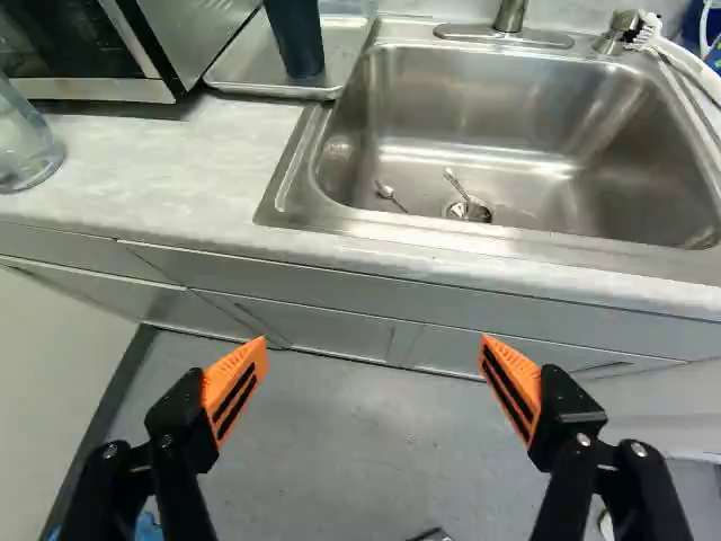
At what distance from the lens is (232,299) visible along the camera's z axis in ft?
1.698

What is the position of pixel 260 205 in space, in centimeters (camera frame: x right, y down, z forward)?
(-13.6, -9.4, 33.6)

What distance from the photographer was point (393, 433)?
953 millimetres

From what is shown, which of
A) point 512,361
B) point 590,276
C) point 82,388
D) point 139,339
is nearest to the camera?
point 512,361

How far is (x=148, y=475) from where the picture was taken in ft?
0.327

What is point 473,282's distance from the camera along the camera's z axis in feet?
1.005

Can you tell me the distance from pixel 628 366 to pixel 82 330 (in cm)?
147.5

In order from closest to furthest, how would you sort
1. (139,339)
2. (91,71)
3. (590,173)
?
(91,71), (590,173), (139,339)

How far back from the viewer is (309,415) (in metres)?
0.985

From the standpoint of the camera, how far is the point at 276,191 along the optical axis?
1.132 feet

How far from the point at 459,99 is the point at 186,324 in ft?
3.450

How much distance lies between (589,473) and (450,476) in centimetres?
101.4

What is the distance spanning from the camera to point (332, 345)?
32.21 inches

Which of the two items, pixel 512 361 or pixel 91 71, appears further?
pixel 91 71

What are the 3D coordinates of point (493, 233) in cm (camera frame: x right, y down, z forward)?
(14.2, -5.4, 30.7)

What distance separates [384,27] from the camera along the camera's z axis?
1.688 ft

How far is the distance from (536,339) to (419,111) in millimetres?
509

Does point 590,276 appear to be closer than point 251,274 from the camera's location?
Yes

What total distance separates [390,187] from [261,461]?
3.258 feet

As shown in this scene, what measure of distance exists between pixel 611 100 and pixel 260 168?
0.638m

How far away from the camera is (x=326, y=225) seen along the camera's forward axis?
1.049 ft

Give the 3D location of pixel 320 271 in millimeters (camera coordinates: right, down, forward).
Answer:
(-62, -12, 338)

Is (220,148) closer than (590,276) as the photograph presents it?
No
